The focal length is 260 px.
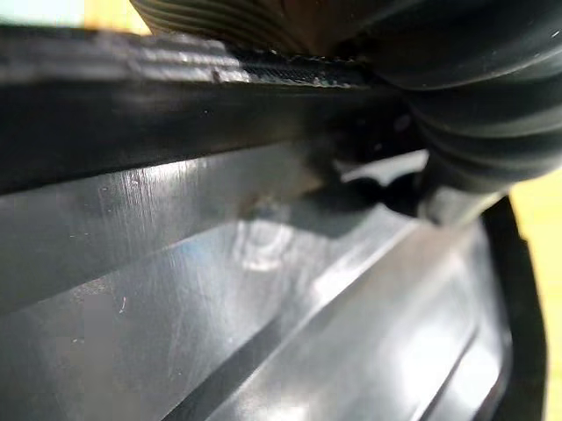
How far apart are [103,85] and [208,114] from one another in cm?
4.7

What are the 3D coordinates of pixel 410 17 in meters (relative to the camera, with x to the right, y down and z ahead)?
(0.029, -0.047, 0.064)

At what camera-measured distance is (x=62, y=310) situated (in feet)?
0.267

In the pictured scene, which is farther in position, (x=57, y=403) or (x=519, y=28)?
(x=57, y=403)

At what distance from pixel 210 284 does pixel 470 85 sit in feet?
0.323

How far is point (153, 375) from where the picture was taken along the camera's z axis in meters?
0.090

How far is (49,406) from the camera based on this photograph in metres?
0.078

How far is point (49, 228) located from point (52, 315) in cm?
2.6

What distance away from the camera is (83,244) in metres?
0.083

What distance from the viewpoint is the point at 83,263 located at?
0.084 meters

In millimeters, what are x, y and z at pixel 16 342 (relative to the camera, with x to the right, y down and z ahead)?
(-76, 35, 74)

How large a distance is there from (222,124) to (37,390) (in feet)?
0.313

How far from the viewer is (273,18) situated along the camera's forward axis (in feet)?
0.290

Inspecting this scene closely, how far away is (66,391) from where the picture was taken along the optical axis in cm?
8.1

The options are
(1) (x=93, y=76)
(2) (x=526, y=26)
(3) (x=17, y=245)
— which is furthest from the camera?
(3) (x=17, y=245)

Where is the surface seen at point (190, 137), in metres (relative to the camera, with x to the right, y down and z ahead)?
(-0.031, -0.025, 0.084)

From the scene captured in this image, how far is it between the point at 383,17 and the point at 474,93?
1.14 inches

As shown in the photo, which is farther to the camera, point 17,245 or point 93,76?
point 17,245

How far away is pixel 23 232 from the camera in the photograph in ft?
0.247

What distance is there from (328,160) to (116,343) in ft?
0.364

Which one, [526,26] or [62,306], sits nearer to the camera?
[526,26]

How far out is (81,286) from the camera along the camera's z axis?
3.29 inches

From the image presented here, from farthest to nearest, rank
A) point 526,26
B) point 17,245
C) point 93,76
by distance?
point 17,245 → point 526,26 → point 93,76
